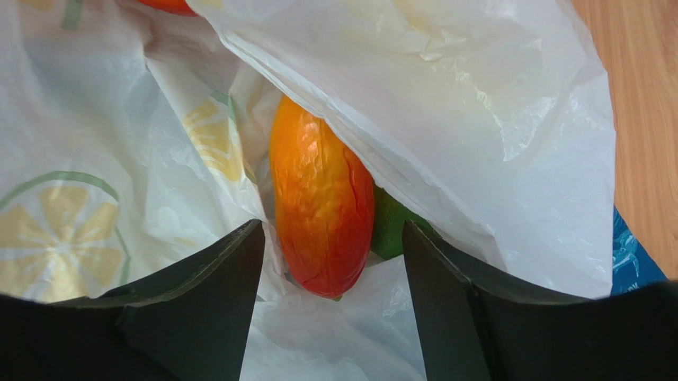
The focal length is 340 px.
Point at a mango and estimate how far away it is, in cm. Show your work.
Pixel: (318, 190)
Edges: (274, 200), (373, 191)
Size in pixels = sqrt((373 - 274)**2 + (200 - 191)**2) = 99 px
Physical size ~ 4.3 cm
Depth = focal length * physical size / size in pixels = 340 * 4.3 / 99 = 14.8 cm
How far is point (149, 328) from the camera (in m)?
0.059
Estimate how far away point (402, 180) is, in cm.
11.9
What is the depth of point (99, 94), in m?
0.157
